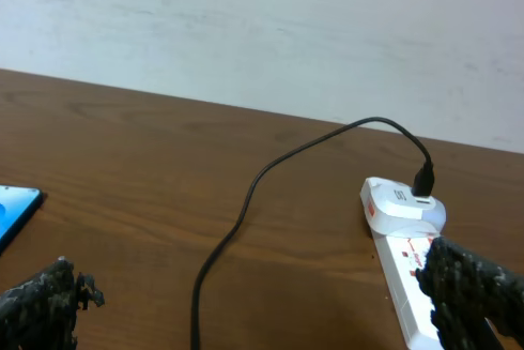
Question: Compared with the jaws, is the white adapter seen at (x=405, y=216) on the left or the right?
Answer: Right.

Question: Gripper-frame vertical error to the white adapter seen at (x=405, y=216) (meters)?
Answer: Down by 0.114 m.

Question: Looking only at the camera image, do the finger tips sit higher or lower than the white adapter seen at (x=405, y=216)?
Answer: Lower.

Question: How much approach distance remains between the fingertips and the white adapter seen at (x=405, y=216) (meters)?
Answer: 0.198 m.

